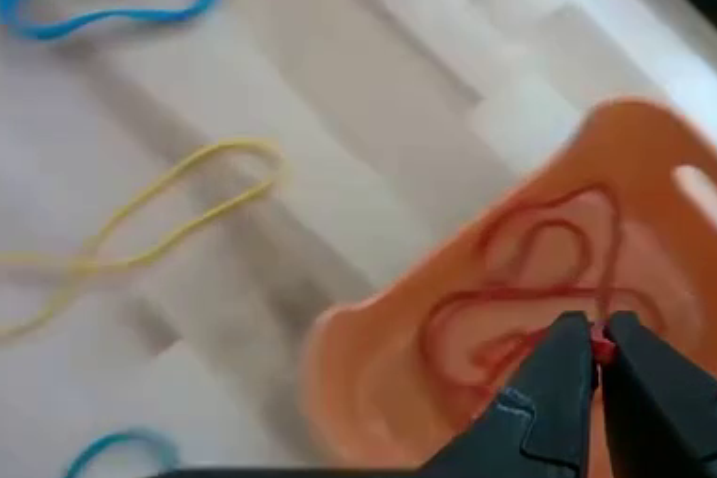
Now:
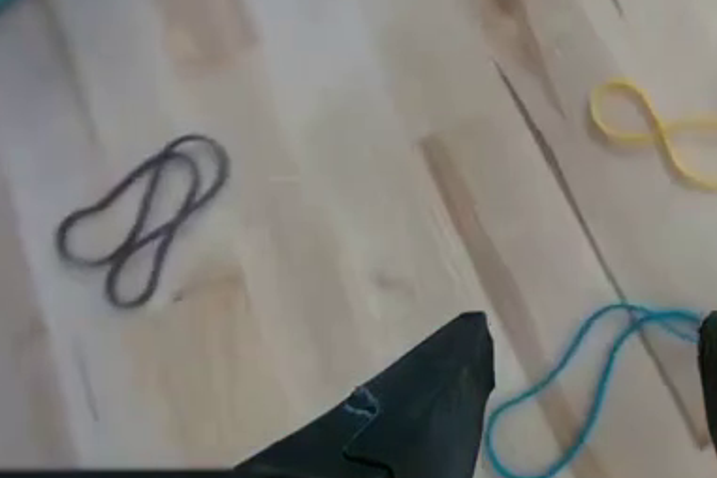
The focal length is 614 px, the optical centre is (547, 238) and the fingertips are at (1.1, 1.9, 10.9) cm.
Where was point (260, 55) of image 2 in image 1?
out of view
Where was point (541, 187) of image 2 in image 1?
out of view
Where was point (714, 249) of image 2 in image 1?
[8, 408]
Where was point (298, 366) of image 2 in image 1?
out of view
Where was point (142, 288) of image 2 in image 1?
out of view
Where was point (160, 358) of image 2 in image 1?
out of view
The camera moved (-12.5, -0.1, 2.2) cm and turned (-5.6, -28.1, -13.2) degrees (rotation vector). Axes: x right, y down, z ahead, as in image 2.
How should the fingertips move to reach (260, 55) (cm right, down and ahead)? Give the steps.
Match in image 1: out of view, so can't triangulate
Depth by eye ≈ 27.2 cm
Right of the camera = (x - centre x) · depth / focal length = (260 - 547) · 27.2 / 614 = -12.7 cm
Down from the camera = (y - centre y) · depth / focal length = (55 - 238) · 27.2 / 614 = -8.1 cm
Offset = (right, down, depth) - fingertips = (-12.7, -8.1, 27.2) - (1.1, 1.9, 10.9) = (-13.8, -10.0, 16.3) cm
Between the fingers? no
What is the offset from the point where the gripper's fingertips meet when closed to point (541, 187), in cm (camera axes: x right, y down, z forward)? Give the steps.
Match in image 1: out of view, so can't triangulate
Depth by eye ≈ 24.0 cm
Right of the camera = (x - centre x) · depth / focal length = (541 - 547) · 24.0 / 614 = -0.2 cm
Down from the camera = (y - centre y) · depth / focal length = (187 - 238) · 24.0 / 614 = -2.0 cm
Offset = (right, down, depth) - fingertips = (-0.2, -2.0, 24.0) - (1.1, 1.9, 10.9) = (-1.3, -3.9, 13.1) cm
Between the fingers? no
